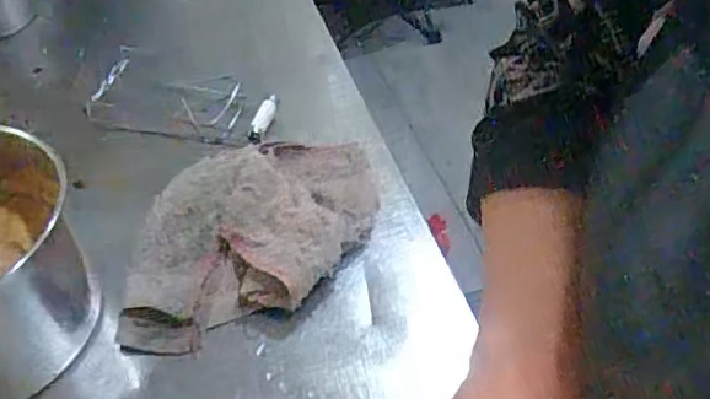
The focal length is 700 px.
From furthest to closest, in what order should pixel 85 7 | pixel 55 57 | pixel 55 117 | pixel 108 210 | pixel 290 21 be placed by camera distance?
pixel 290 21, pixel 85 7, pixel 55 57, pixel 55 117, pixel 108 210

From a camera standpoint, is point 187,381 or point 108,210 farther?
point 108,210

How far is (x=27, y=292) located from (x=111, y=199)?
156 mm

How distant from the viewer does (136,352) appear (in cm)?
52.6

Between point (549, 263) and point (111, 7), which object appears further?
point (111, 7)

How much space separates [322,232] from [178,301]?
0.12 metres

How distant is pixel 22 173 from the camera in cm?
59.5

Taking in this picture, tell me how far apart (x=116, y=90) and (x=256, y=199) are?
25.8 centimetres

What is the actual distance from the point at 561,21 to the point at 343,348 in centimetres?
28.7

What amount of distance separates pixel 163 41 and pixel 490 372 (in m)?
0.97

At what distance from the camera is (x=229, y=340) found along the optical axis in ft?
1.74

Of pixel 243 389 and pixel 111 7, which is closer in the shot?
pixel 243 389

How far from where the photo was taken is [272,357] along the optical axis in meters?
0.52

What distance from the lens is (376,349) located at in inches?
20.18

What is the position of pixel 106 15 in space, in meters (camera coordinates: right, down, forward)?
(-0.386, -0.286, 1.082)

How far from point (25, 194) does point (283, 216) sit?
22.6 centimetres

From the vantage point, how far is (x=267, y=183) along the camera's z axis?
58.8 cm

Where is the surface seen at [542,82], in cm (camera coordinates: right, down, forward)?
(9.1, -5.7, 34.0)

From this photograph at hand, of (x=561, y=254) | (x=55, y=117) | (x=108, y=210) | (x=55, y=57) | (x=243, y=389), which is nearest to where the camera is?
(x=561, y=254)

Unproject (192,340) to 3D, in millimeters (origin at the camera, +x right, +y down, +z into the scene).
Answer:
(-122, 106, 530)

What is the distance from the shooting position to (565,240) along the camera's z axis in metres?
0.31

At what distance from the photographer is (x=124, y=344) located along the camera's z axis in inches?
20.77

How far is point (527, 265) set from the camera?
1.035ft
